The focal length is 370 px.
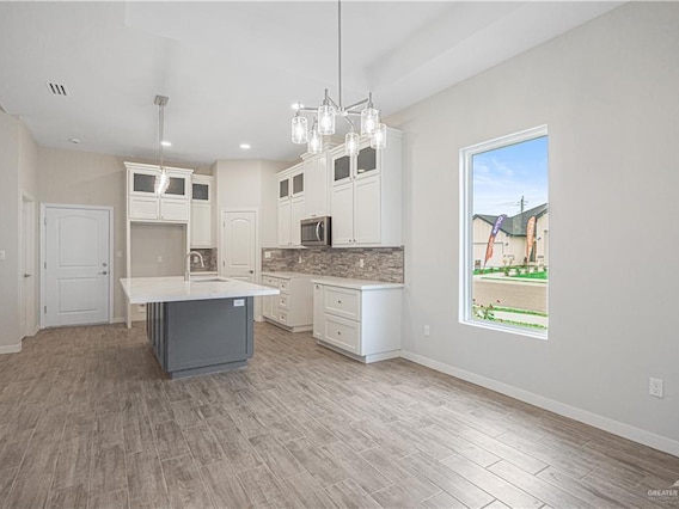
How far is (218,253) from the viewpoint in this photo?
675 cm

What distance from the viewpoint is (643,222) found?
2.43m

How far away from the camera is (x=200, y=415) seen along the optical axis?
2.82 metres

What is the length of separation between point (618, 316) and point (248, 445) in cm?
261

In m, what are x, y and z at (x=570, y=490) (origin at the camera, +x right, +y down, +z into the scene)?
(1.20, 1.22, 1.95)

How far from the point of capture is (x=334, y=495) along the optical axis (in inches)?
74.8

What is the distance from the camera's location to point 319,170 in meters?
5.33

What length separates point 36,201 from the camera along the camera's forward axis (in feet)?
18.8

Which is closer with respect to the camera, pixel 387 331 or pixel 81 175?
pixel 387 331

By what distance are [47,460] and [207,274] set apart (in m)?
4.61

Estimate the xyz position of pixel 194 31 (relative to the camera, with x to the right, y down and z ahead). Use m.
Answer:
(-1.19, -1.83, 3.03)

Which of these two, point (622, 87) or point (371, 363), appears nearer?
point (622, 87)

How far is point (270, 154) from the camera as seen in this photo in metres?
6.50

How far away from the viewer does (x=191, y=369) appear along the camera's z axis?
12.1 feet

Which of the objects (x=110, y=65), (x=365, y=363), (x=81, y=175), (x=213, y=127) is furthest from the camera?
(x=81, y=175)

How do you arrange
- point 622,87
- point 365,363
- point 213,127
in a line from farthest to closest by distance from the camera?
1. point 213,127
2. point 365,363
3. point 622,87

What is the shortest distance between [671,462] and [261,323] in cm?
541

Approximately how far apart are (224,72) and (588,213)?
334 centimetres

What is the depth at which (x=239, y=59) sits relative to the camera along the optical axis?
10.8 ft

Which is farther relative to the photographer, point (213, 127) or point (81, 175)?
point (81, 175)

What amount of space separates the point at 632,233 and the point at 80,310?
736 centimetres

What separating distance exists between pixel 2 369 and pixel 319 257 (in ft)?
13.6

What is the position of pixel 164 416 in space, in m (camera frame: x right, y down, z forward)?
(-1.32, 1.22, 2.79)
